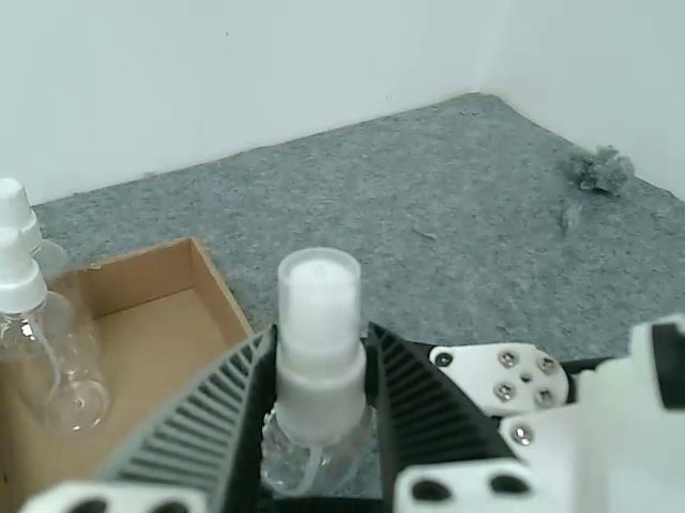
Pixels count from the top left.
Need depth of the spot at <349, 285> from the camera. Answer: ~115 mm
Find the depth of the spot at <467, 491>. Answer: ~71 mm
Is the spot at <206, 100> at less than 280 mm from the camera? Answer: no
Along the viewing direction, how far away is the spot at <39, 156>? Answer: ~482 mm
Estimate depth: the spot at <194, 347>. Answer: ~403 mm
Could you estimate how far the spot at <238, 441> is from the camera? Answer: ~88 mm
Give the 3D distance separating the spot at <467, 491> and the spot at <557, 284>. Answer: ~468 mm
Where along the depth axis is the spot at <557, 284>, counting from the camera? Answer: ~493 mm
